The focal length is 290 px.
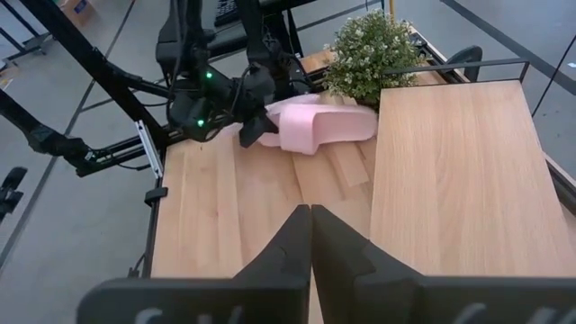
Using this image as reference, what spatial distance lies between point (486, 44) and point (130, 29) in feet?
13.776

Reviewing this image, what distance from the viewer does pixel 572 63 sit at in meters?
1.651

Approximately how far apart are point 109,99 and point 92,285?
2163mm

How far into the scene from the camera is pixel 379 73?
0.517 m

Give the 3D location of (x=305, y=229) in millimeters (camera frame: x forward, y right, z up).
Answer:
(82, 6, -18)

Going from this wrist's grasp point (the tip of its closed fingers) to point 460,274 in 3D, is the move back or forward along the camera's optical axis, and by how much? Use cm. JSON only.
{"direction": "forward", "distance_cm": 19.3}

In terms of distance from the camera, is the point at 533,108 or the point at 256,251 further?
the point at 533,108

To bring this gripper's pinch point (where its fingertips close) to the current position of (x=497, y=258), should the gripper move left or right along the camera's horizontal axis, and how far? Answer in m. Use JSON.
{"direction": "right", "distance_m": 0.210}

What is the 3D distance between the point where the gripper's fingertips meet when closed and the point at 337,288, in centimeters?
4.0

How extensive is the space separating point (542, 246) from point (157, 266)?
0.612 meters

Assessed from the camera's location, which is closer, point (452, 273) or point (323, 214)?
point (323, 214)

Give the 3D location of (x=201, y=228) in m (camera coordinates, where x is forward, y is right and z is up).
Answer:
(0.620, -0.178, -0.134)

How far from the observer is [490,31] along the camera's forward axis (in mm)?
2013

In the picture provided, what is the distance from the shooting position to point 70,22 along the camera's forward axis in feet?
1.873

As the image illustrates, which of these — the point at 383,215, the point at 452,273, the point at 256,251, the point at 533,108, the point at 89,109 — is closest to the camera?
the point at 452,273

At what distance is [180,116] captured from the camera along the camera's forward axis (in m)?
0.485

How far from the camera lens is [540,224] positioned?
1.008 ft

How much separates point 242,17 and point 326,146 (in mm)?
327

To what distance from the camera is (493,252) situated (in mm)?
305

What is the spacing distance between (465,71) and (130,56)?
146.69 inches

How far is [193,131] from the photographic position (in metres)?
0.500

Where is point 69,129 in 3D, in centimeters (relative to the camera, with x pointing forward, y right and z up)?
(298.2, -221.7, 37.2)

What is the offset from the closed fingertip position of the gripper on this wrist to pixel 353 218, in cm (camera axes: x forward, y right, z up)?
(42.4, 11.4, -7.8)

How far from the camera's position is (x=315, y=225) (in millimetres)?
87

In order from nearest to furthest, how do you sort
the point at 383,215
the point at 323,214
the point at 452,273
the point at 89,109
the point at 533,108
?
the point at 323,214 → the point at 452,273 → the point at 383,215 → the point at 533,108 → the point at 89,109

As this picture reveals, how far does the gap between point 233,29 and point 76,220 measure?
188.1 cm

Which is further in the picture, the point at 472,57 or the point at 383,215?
the point at 472,57
